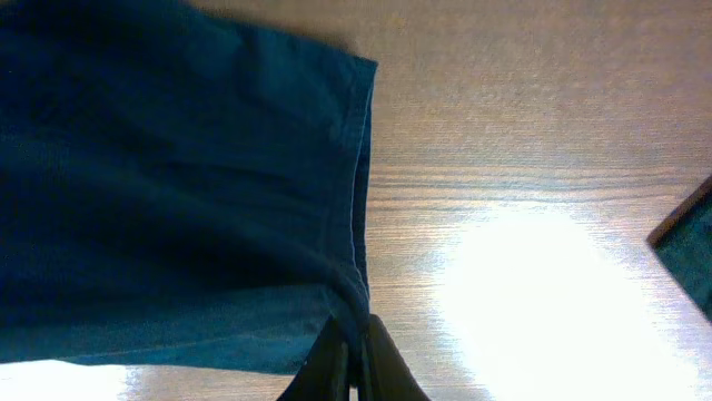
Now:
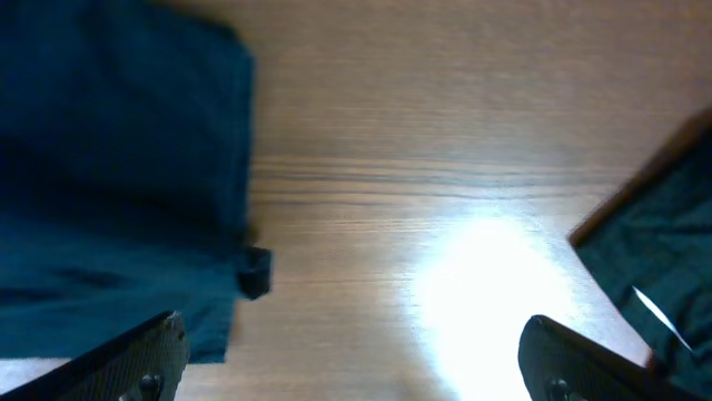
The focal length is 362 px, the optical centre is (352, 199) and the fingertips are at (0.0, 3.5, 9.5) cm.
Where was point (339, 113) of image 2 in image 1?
[427, 125]
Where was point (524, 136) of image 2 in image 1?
[598, 140]
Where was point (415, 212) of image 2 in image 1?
[496, 216]
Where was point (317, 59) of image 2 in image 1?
[409, 77]
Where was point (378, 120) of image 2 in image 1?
[462, 131]
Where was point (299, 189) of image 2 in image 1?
[388, 197]
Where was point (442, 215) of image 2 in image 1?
[521, 219]
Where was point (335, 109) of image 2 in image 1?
[423, 122]
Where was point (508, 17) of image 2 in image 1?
[579, 33]
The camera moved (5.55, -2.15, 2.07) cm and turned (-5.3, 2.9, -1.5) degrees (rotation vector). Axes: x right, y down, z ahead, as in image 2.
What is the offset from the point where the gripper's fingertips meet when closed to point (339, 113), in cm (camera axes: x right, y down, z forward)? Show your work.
In image 1: (427, 125)
Lens distortion: small
Without the rotation = (427, 125) rotated by (5.3, -2.9, 1.5) degrees = (412, 92)
Parallax in x = 412 − 339 = 73 px
Pixels from centre = 412 − 352 = 60 px
Depth = (focal length × move right − pixels from centre × move ahead) / parallax = (362 × 5.55 − 60 × 2.07) / 73 = (2009.1 − 124.2) / 73 = 1884.9 / 73 = 25.8 cm
Right of the camera = (x − centre x) × depth / focal length = (339 − 352) × 25.8 / 362 = -0.9 cm
Down from the camera = (y − centre y) × depth / focal length = (113 − 199) × 25.8 / 362 = -6.1 cm
From the fingertips = (right, down, depth) − fingertips = (-0.9, -6.1, 25.8) − (0.0, 3.5, 9.5) = (-0.9, -9.6, 16.3) cm
Between the fingers? no
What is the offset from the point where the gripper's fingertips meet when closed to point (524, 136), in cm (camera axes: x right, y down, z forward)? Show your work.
In image 1: (598, 140)
Lens distortion: small
Without the rotation = (598, 140) rotated by (5.3, -2.9, 1.5) degrees = (578, 114)
Parallax in x = 578 − 524 = 54 px
Pixels from centre = 578 − 352 = 226 px
Depth = (focal length × move right − pixels from centre × move ahead) / parallax = (362 × 5.55 − 226 × 2.07) / 54 = (2009.1 − 467.82) / 54 = 1541.28 / 54 = 28.5 cm
Right of the camera = (x − centre x) × depth / focal length = (524 − 352) × 28.5 / 362 = 13.5 cm
Down from the camera = (y − centre y) × depth / focal length = (136 − 199) × 28.5 / 362 = -5.0 cm
From the fingertips = (right, down, depth) − fingertips = (13.5, -5.0, 28.5) − (0.0, 3.5, 9.5) = (13.5, -8.5, 19.0) cm
Between the fingers? no
